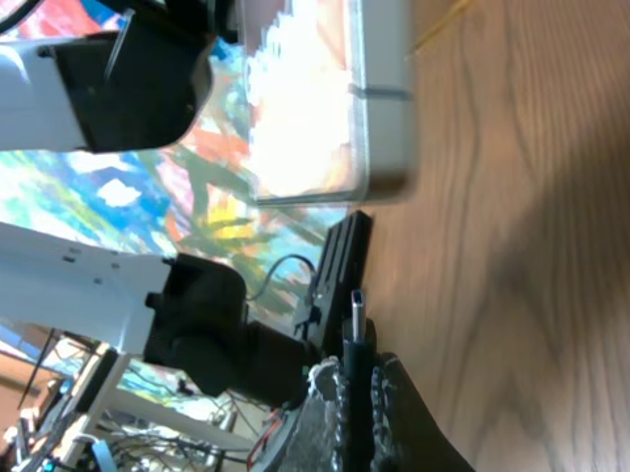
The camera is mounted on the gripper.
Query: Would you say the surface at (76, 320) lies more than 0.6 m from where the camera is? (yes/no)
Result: No.
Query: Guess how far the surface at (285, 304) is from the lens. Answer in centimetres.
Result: 132.2 cm.
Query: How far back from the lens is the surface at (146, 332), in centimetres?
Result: 31.8 cm.
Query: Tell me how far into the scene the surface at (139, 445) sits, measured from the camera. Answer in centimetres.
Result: 247.2 cm.
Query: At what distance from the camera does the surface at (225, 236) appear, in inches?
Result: 50.5 in.
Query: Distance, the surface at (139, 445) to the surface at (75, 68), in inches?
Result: 107.2 in.
